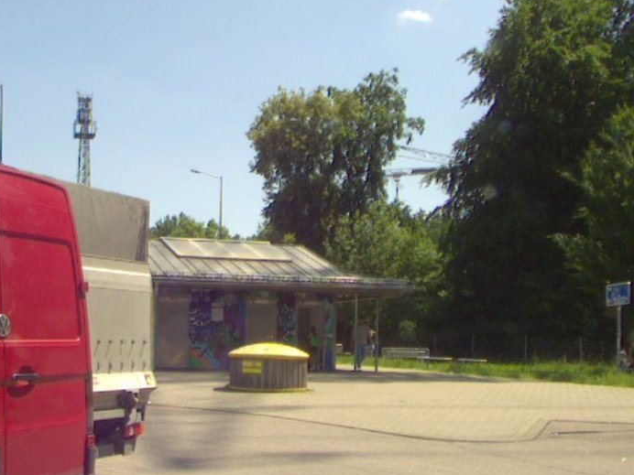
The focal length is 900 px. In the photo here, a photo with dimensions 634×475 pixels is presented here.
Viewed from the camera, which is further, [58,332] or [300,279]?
[300,279]

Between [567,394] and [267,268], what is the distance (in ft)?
35.6

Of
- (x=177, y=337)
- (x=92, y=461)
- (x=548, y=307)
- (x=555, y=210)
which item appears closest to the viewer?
(x=92, y=461)

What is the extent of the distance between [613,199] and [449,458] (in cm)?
2675

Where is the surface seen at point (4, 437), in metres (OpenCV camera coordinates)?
(-1.88, 1.16, 5.14)

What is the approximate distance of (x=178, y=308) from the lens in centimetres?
2879

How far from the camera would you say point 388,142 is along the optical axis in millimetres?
66010

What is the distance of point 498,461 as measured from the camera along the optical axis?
11.2 metres

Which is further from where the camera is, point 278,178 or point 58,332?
point 278,178

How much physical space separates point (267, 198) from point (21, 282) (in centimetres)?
6014

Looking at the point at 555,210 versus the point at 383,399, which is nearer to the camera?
the point at 383,399

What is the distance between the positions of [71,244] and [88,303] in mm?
420

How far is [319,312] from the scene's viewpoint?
3220 cm

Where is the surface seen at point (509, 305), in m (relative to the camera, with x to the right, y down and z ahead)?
(10.77, 3.86, 54.42)

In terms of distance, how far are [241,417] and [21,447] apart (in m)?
11.0

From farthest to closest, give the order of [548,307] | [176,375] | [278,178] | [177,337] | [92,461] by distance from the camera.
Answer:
1. [278,178]
2. [548,307]
3. [177,337]
4. [176,375]
5. [92,461]

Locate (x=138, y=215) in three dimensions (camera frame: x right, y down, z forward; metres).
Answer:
(-1.87, -0.23, 9.33)

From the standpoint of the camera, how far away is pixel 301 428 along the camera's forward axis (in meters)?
14.5

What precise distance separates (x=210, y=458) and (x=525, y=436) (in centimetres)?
534

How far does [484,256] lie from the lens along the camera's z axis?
55.3 meters

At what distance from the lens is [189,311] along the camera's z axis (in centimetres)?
2905

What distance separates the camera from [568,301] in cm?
5197

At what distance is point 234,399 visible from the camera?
19268mm
